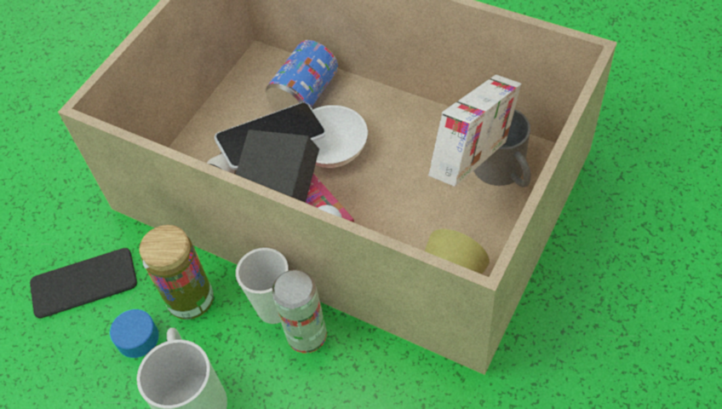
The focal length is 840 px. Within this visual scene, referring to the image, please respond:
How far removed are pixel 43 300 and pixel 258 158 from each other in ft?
1.201

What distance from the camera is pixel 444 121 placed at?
1.010 metres

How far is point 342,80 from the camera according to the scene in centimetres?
136.8

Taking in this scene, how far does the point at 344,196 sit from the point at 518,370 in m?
0.359

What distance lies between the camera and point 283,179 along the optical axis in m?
1.083

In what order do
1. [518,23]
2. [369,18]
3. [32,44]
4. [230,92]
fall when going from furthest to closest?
[32,44], [230,92], [369,18], [518,23]

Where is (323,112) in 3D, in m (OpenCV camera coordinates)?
(-0.057, -0.142, 1.289)

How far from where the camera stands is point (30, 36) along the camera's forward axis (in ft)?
4.873

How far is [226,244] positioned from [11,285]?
1.049ft

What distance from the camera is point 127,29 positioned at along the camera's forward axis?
147.8 cm

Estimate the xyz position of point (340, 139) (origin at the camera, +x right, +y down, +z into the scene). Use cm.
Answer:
(-3.1, -10.0, 129.3)

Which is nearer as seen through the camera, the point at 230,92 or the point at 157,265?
the point at 157,265

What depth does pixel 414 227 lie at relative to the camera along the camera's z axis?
47.15 inches

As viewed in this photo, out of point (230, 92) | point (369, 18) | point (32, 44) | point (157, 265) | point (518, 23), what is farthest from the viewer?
point (32, 44)

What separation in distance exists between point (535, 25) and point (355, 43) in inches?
12.43

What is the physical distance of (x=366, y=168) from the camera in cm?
126.3

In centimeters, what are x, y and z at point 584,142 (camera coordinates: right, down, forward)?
(30.6, -8.5, 115.3)

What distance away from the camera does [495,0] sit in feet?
4.771

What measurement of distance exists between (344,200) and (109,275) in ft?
1.146

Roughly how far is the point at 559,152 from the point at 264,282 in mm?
423

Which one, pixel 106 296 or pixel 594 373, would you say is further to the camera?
pixel 106 296

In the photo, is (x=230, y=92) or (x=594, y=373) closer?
(x=594, y=373)

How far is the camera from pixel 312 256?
3.418ft
